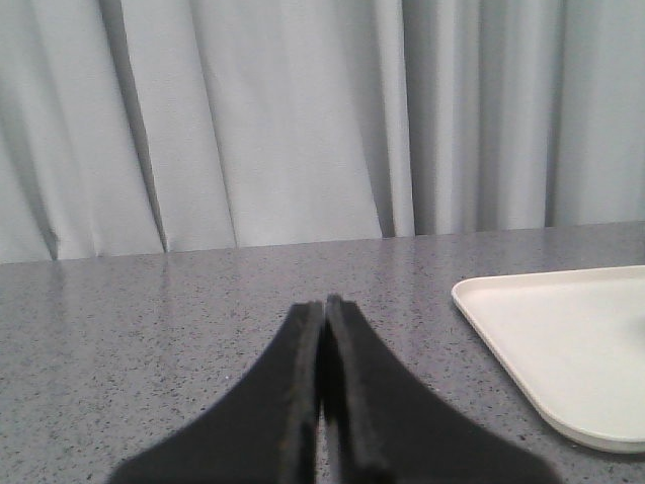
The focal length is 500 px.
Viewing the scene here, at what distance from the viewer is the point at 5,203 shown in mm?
621

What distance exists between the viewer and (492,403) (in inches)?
11.71

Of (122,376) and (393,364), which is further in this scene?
(122,376)

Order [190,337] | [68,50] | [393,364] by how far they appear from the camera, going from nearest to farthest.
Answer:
[393,364] < [190,337] < [68,50]

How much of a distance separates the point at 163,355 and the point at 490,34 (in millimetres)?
531

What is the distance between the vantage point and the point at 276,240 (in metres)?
0.653

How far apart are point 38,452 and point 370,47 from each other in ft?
1.721

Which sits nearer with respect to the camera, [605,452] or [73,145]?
[605,452]

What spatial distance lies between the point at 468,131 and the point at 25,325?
1.769ft

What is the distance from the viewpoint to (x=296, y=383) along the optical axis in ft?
0.264

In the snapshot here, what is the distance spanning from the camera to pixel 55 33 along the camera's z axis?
1.836 feet

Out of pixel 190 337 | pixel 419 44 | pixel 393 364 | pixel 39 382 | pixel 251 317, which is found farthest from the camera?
pixel 419 44

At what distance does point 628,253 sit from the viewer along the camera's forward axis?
0.530 meters

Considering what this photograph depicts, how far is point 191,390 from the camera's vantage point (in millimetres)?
332

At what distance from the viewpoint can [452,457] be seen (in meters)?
0.061

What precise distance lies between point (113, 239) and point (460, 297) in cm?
44.0

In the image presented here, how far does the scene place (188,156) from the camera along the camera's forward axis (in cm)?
60.7

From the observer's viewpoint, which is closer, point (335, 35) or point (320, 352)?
point (320, 352)

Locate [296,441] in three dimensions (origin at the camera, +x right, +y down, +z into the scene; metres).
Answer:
(-0.003, 0.026, 0.065)

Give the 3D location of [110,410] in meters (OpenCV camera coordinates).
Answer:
(-0.131, 0.104, 0.316)

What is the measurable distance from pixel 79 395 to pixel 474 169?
529 mm

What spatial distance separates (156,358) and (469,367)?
8.84 inches

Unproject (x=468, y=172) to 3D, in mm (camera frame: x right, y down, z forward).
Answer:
(194, -92, 658)
